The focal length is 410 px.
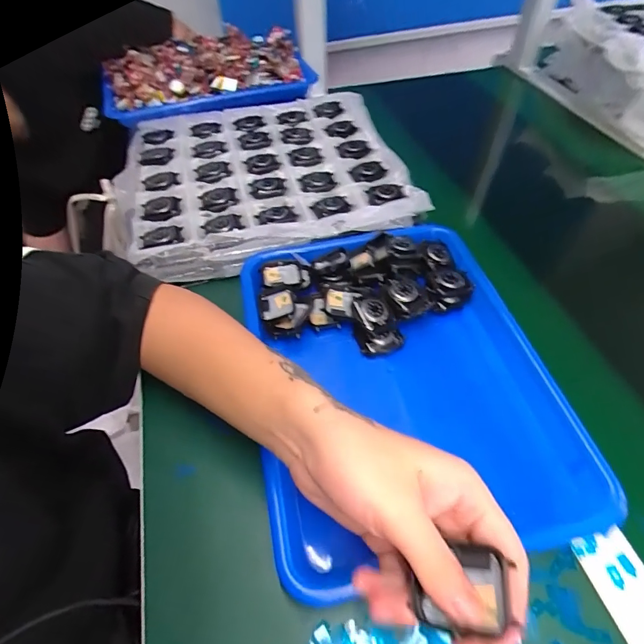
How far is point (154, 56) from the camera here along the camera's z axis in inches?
26.23

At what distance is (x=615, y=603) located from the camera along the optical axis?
10.72 inches

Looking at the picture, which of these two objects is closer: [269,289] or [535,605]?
[535,605]

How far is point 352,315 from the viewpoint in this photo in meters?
0.405

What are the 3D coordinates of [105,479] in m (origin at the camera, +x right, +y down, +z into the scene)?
(-0.214, 0.156, 0.402)

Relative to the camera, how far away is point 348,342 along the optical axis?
40.2 cm

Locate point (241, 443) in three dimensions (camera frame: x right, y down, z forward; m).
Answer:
(-0.069, 0.105, 0.350)

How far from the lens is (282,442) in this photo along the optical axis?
0.245 m

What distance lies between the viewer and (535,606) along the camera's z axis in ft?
0.895

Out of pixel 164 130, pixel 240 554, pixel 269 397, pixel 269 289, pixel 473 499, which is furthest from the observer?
pixel 164 130

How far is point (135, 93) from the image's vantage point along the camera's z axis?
0.633m

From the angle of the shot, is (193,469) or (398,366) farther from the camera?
(398,366)

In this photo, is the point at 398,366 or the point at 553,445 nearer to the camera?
the point at 553,445

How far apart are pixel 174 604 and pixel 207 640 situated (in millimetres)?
34

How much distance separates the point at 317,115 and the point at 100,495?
59.1cm

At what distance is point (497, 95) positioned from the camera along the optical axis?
2.824ft

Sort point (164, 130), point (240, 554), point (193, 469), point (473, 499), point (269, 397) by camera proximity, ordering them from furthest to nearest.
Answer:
point (164, 130), point (193, 469), point (240, 554), point (269, 397), point (473, 499)

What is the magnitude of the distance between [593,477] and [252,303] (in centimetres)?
32.6

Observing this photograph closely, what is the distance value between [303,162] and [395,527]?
47.3cm

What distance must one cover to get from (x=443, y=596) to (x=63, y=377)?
28.8 centimetres

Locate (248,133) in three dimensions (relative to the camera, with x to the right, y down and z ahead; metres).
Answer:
(-0.109, -0.281, 0.608)

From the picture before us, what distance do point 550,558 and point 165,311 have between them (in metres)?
0.337

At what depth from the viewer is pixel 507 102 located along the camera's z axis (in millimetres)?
859
